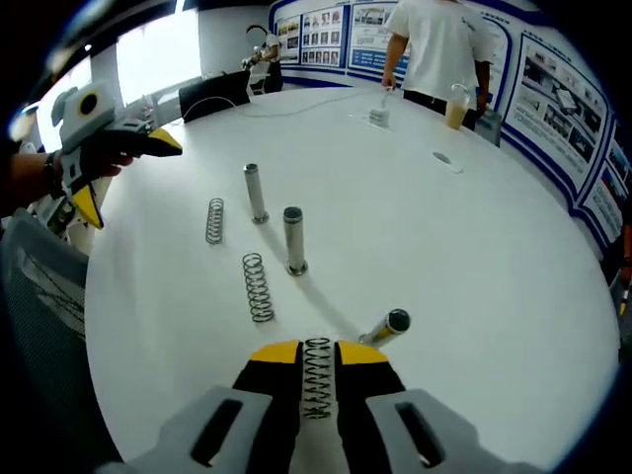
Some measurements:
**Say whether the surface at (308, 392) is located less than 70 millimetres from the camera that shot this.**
No.

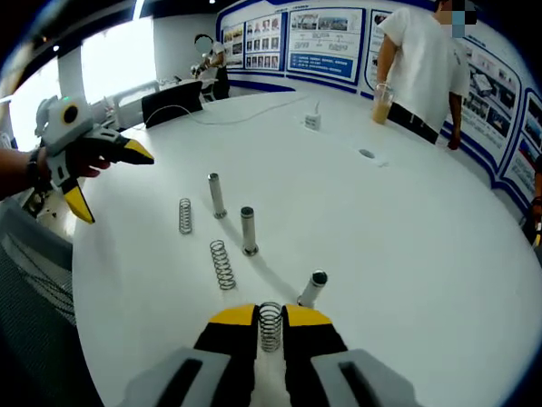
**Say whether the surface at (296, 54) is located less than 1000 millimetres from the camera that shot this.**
No.

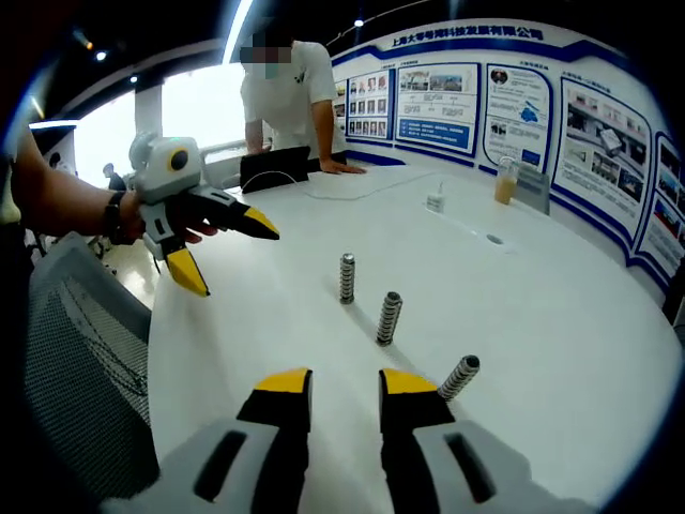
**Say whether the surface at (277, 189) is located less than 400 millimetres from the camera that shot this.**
No.

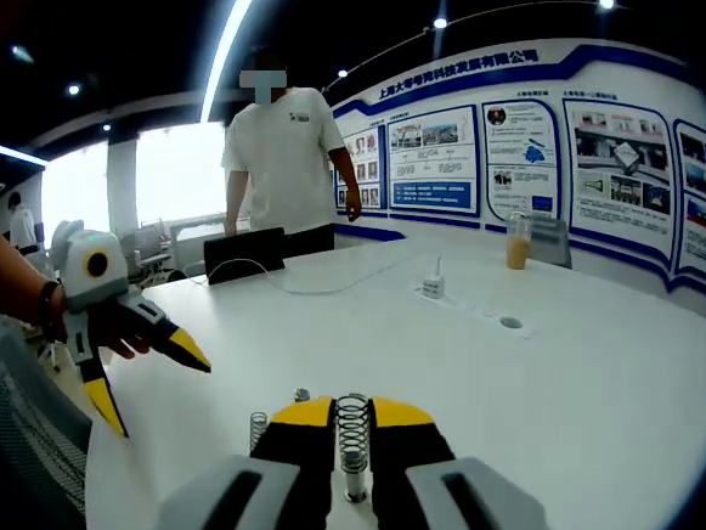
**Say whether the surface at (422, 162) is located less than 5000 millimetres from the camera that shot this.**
Yes.

